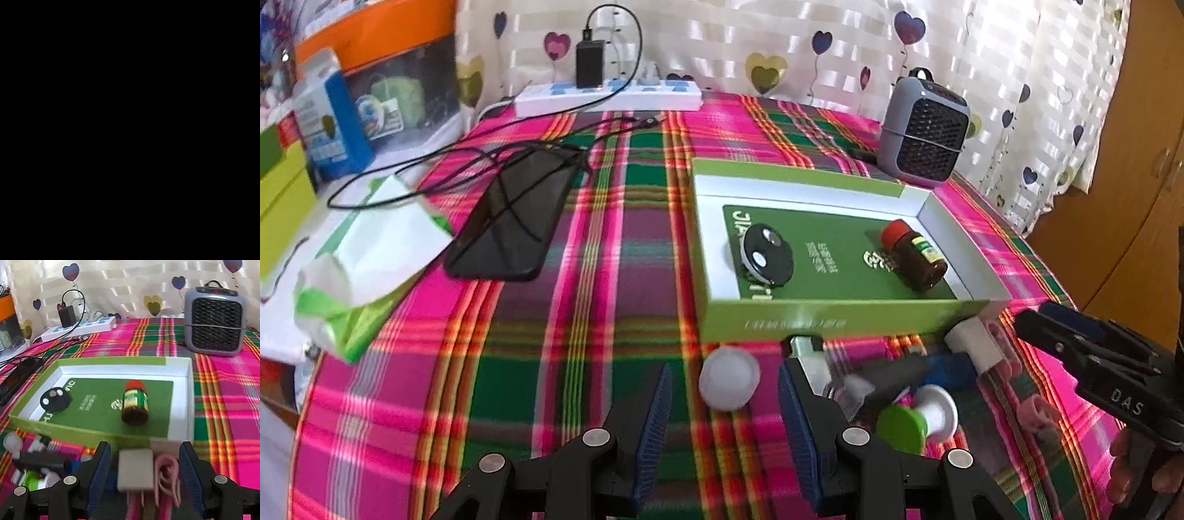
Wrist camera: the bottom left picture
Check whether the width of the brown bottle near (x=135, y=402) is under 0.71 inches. no
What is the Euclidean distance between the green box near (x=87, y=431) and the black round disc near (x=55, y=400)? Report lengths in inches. ~4.2 inches
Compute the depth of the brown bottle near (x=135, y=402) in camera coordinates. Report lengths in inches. ~7.6 inches
